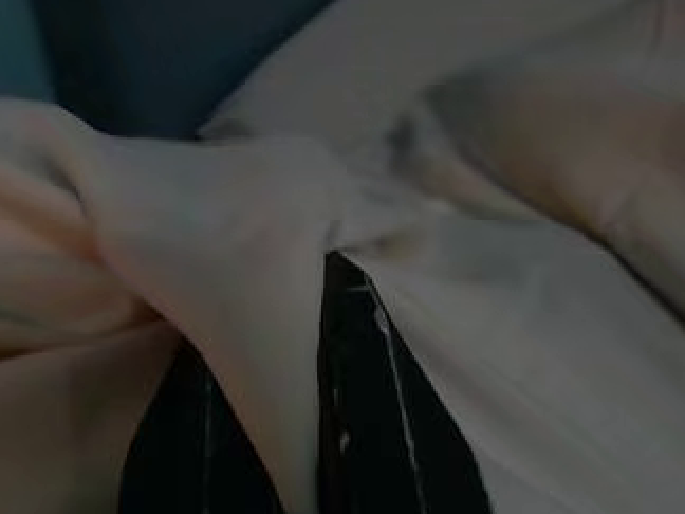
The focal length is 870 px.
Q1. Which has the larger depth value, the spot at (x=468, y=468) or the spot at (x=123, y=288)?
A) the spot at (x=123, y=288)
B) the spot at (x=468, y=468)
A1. A)

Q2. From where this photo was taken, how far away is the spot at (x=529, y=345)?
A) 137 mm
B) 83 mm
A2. A)

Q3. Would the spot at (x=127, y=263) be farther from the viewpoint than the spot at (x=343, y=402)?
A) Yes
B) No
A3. A)

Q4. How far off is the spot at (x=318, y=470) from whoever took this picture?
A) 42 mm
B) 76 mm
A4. B)

